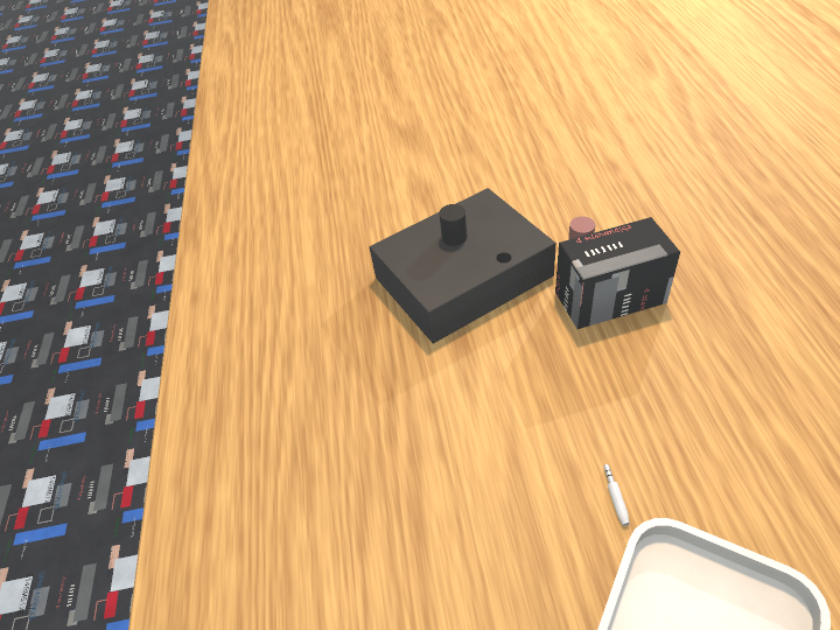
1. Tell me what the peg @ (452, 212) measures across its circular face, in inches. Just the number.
0.8
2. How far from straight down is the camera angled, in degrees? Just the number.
42
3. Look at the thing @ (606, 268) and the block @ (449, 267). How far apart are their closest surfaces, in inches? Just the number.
0.6
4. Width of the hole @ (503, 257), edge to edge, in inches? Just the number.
0.5
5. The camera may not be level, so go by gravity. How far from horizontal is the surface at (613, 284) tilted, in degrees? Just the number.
90
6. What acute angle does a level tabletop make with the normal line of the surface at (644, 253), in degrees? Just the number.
89
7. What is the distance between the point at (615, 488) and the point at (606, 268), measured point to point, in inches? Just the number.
6.2
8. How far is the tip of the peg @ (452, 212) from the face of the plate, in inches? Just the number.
1.1
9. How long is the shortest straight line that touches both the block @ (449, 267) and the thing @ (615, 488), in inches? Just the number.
6.2
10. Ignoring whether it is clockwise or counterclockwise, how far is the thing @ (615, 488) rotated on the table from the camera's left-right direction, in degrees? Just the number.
83
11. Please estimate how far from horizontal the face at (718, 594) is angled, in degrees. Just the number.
0
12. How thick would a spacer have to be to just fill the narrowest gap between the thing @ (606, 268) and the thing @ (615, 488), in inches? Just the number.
4.7
